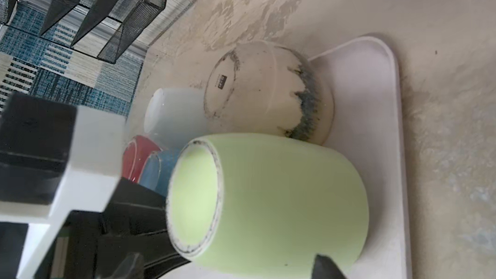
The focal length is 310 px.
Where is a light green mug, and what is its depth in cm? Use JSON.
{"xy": [265, 196], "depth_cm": 16.7}
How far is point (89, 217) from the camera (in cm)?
18.6
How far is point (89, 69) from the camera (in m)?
0.924
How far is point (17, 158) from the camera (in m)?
0.116
